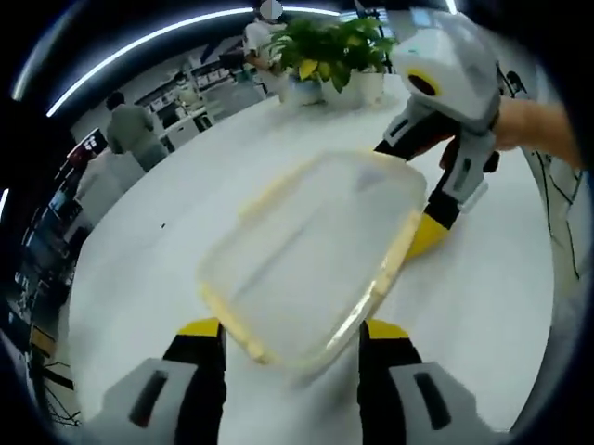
**Question:** Say the depth of the white table at (148, 269). Roughly is fine.
**Answer:** 25 cm

**Question:** Camera distance of the spot at (208, 74)? Roughly is fine.
**Answer:** 352 cm

**Question:** how far away is the spot at (150, 336) from the white table at (148, 269)
Roughly is fine.
**Answer:** 12 cm

**Question:** distance from camera to the spot at (201, 307)? Roughly is fine.
**Answer:** 19 cm

**Question:** Which is at a greater distance from the camera, the spot at (418, 243) or the spot at (150, 336)?
**Answer:** the spot at (150, 336)

**Question:** From the viewpoint of this shot, is the spot at (178, 252) under 20 cm away?
**Answer:** no

